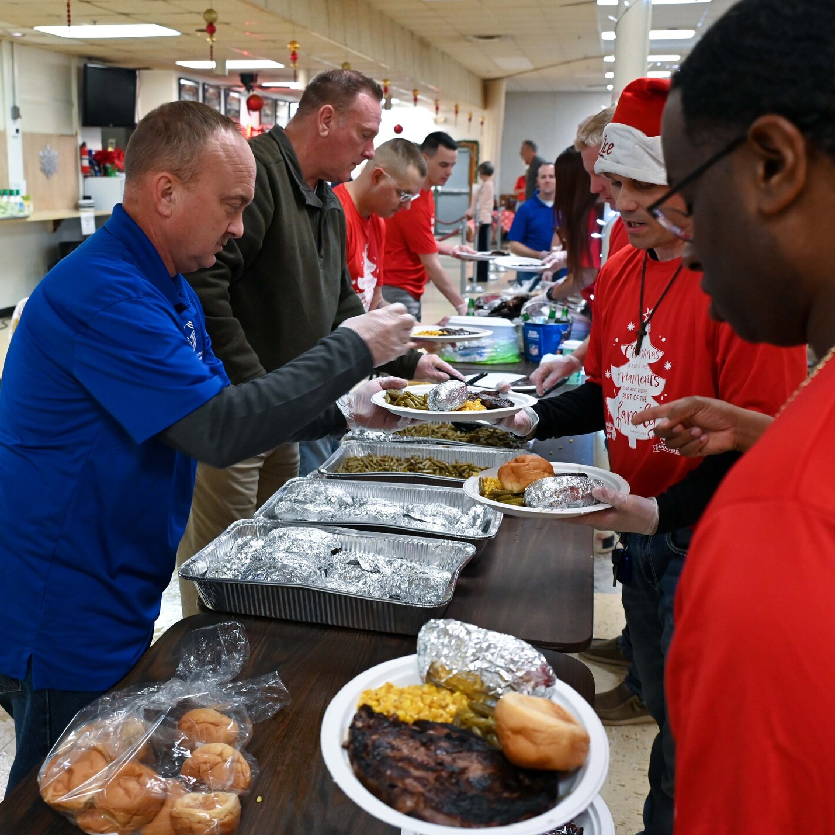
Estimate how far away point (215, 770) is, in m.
1.13
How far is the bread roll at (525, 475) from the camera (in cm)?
181.1
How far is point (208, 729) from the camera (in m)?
1.20
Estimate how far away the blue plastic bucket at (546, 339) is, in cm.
381.2
